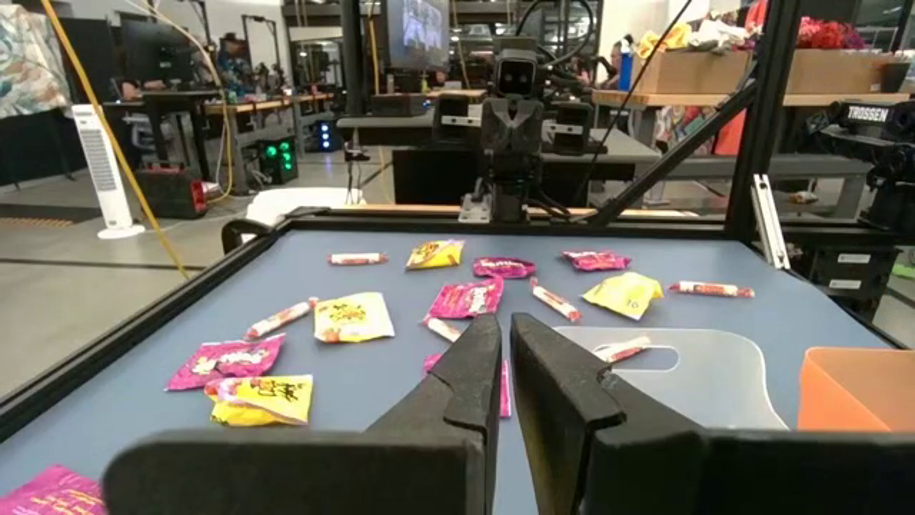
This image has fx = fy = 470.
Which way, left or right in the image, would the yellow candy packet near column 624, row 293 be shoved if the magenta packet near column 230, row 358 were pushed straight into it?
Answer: right
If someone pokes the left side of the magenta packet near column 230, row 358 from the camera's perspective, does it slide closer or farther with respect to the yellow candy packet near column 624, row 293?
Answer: closer
